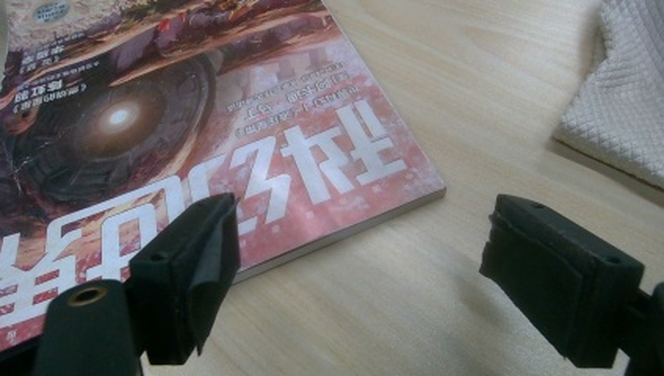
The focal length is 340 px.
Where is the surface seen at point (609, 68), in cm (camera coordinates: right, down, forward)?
(11.9, -5.1, 14.5)

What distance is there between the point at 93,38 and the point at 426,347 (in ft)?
0.807

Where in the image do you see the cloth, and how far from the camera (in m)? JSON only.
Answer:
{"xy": [622, 102], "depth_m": 0.139}

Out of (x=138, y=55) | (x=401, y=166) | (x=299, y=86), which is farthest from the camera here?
(x=138, y=55)

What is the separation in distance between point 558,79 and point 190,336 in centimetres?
17.4

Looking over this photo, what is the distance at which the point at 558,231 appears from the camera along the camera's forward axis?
69mm

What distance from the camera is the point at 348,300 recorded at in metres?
0.117

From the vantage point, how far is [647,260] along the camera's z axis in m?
0.111

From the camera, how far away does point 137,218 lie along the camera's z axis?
0.443ft

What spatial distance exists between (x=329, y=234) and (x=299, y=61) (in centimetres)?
9.1

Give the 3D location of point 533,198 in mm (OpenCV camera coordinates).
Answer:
(75, 4, 126)

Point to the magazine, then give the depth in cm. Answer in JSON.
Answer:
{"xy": [196, 133], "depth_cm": 15.3}

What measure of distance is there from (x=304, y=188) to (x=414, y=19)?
0.120 metres

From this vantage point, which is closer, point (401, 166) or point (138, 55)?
point (401, 166)

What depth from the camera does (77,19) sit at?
0.727 ft

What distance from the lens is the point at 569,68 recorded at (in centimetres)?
15.4

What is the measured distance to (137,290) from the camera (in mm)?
60

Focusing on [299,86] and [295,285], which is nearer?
[295,285]

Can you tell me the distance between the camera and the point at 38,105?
0.591 feet
